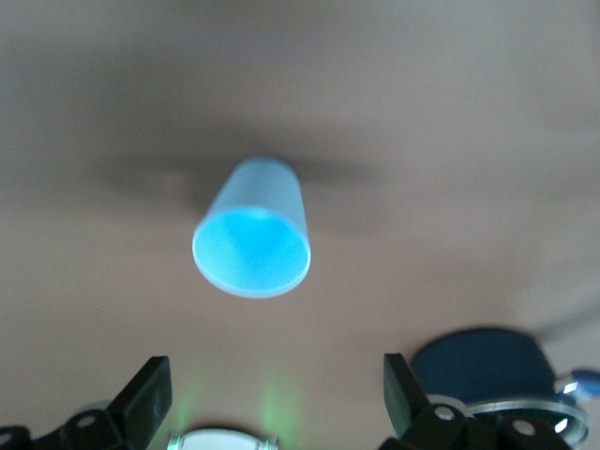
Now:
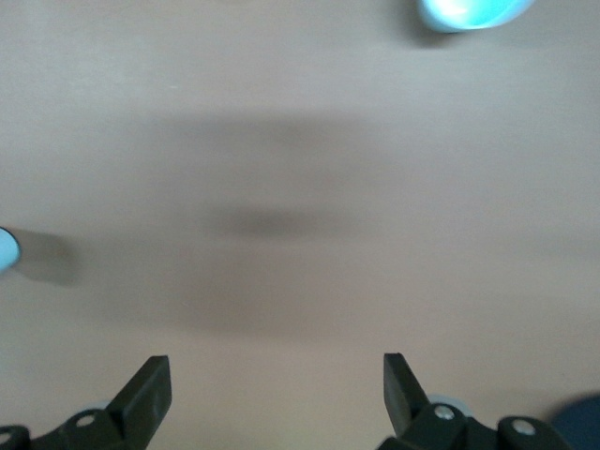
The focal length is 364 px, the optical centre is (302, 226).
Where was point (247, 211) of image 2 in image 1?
[3, 147]
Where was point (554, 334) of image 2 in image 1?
[425, 279]
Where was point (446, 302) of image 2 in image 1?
hidden
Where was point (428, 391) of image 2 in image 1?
[295, 336]
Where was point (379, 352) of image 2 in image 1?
[232, 303]
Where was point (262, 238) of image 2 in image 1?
[44, 184]
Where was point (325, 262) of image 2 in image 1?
[139, 211]
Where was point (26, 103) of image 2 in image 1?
out of view
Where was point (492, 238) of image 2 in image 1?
[347, 175]
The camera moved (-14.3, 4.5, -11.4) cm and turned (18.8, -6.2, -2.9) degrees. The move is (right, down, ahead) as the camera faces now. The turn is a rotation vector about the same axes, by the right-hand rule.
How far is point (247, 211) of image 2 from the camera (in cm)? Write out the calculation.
In image 1: (3, 147)
Lens distortion: small
With the camera's turn undone = (3, 147) rotated by (-18.8, 6.2, 2.9) degrees = (70, 257)
Disparity in x = 70 - 247 = -177 px
Pixels from centre = 70 - 302 = -232 px
Depth = (focal length · move right - pixels from centre · move ahead) / disparity = (364 · (-14.3) - (-232) · (-11.4)) / (-177) = (-5205.2 - 2644.8) / (-177) = -7850 / (-177) = 44.4 cm
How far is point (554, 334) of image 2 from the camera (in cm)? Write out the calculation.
In image 1: (425, 279)
Lens distortion: small
With the camera's turn undone = (425, 279) rotated by (-18.8, 6.2, 2.9) degrees = (482, 427)
Disparity in y = 427 - 334 = 93 px
Pixels from centre = 427 - 226 = 201 px
Depth = (focal length · move down - pixels from centre · move ahead) / disparity = (364 · 4.5 - 201 · (-11.4)) / 93 = (1638 - (-2291.4)) / 93 = 3929.4 / 93 = 42.3 cm
